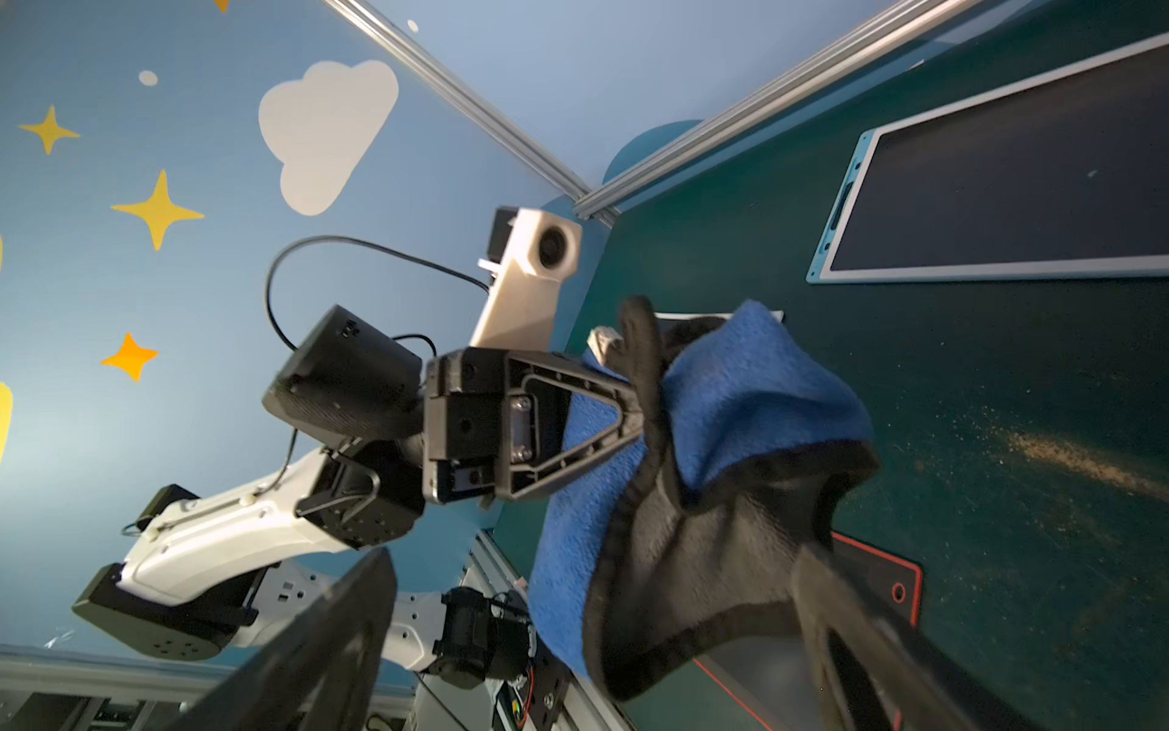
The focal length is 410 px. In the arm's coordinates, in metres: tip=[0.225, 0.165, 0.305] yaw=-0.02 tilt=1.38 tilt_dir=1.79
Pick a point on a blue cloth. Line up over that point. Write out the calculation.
Blue cloth: at (752, 399)
Going straight down, the gripper lands at: (1008, 712)
Gap right in the image ~ 0.033 m, after correcting for the viewing angle (in raw pixels, the point is left of the landing spot)
Gap up in the image ~ 0.051 m
Image right, in the arm's axes = (cos(yaw), sin(yaw)) = (cos(-0.02), sin(-0.02)) = (1.000, -0.020)
Image up, in the arm's axes = (-sin(yaw), cos(yaw)) = (0.020, 1.000)
Move = gap right * image right + gap up * image up = 0.033 * (1.000, -0.020) + 0.051 * (0.020, 1.000) = (0.034, 0.050) m
Goal = tip + move = (0.225, 0.165) + (0.034, 0.050) = (0.259, 0.215) m
Length of the move = sqrt(0.034**2 + 0.050**2) = 0.060 m
Lined up to begin with (within 0.02 m)? 0.060 >= 0.02, so no
